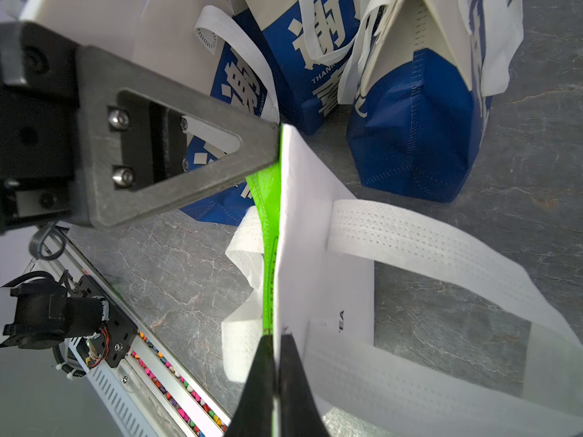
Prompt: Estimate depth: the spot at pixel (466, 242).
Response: 10.8cm

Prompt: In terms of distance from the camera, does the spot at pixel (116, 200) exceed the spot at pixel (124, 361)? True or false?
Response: false

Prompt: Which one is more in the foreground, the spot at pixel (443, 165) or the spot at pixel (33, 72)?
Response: the spot at pixel (33, 72)

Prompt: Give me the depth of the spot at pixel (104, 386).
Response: 40.6cm

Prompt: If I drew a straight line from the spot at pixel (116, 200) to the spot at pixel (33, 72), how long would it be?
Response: 4.3cm

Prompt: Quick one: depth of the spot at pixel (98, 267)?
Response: 49.1cm

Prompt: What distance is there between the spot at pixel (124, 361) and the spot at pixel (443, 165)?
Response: 55.0cm

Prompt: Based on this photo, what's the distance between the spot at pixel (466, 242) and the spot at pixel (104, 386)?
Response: 56.2cm

